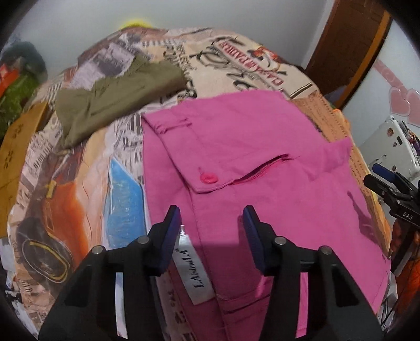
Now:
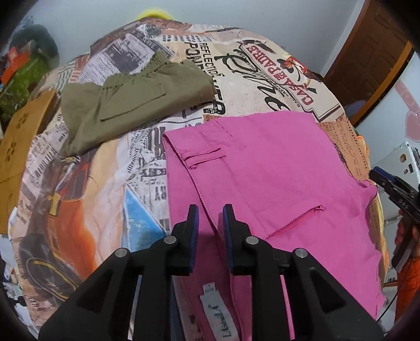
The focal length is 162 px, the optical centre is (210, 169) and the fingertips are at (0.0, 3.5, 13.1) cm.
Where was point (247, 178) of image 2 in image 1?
[212, 138]
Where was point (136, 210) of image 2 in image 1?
[119, 173]
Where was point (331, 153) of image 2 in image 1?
[301, 120]
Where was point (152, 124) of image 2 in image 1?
[134, 111]
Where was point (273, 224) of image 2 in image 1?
[238, 171]
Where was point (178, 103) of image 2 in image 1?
[155, 92]
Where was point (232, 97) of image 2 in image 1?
[203, 84]
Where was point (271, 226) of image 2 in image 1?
[235, 173]
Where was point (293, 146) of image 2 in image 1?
[258, 115]
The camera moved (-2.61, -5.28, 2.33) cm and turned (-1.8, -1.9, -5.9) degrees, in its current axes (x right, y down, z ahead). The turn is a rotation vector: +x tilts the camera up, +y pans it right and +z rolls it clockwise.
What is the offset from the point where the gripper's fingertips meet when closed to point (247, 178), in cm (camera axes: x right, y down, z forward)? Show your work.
Match in image 1: (212, 138)
Lens distortion: small
Without the rotation = (212, 138) rotated by (1.8, 1.9, 5.9) degrees = (221, 133)
Disparity in y = 133 - 178 = -45 px
Pixels from centre = 133 - 169 = -36 px
Depth = (focal length × move down - pixels from centre × move ahead) / disparity = (162 × (-5.28) - (-36) × 2.33) / (-45) = (-855.36 - (-83.88)) / (-45) = -771.48 / (-45) = 17.1 cm
Right of the camera = (x - centre x) × depth / focal length = (247 - 210) × 17.1 / 162 = 3.9 cm
Down from the camera = (y - centre y) × depth / focal length = (178 - 169) × 17.1 / 162 = 1.0 cm
Offset = (right, down, depth) - fingertips = (3.9, 1.0, 17.1) - (0.0, 3.5, 13.1) = (3.9, -2.5, 4.0) cm
Between the fingers? no
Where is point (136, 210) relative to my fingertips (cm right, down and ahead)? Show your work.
Match in image 1: (119, 173)
Lens distortion: too large to triangulate
Estimated depth ≈ 14.5 cm
Right of the camera ≈ -7.4 cm
Down from the camera ≈ 4.1 cm
Offset = (right, down, depth) - fingertips = (-7.4, 4.1, 14.5) - (0.0, 3.5, 13.1) = (-7.4, 0.6, 1.4) cm
Between the fingers? no
